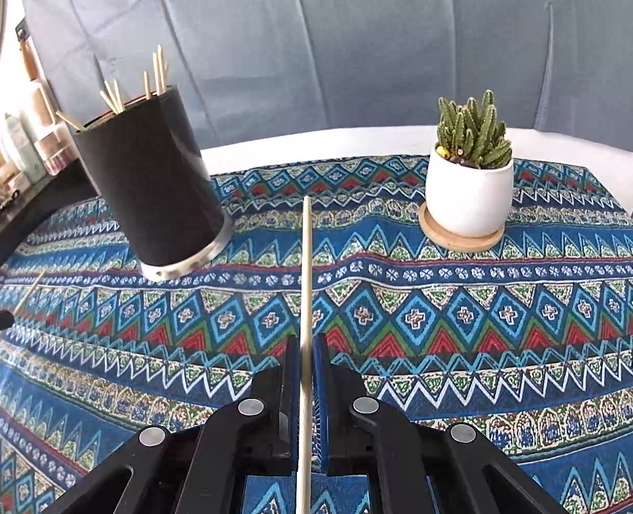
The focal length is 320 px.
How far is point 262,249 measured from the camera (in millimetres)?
292

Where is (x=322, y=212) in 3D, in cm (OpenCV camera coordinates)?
(0.7, -4.5, 32.1)

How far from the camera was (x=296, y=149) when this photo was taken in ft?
1.610

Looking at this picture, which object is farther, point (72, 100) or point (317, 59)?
point (72, 100)

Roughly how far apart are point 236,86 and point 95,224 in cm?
31.7

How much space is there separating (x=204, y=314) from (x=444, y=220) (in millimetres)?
212

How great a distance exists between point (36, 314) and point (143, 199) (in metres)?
0.242

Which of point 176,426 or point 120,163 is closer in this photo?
point 176,426

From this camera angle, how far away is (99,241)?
374 millimetres

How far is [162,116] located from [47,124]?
1.964 ft

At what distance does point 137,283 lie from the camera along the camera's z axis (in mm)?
292

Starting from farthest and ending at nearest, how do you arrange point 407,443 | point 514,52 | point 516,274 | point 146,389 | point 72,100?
point 72,100, point 514,52, point 516,274, point 146,389, point 407,443

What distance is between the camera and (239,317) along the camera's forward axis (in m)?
0.237

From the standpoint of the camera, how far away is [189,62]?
0.411 m

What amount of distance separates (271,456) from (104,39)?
657 millimetres

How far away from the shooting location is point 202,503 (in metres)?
0.044

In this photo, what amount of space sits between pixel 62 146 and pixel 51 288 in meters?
0.443

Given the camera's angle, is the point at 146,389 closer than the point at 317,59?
Yes

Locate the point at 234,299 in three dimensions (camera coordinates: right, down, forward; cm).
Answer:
(-6.7, 3.4, 25.2)

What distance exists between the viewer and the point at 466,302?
0.692 feet

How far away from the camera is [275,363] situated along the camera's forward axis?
0.202 meters

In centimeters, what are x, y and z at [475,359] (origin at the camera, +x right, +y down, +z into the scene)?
(10.3, 6.5, 17.8)

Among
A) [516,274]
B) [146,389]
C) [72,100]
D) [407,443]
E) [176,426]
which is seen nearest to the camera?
[407,443]
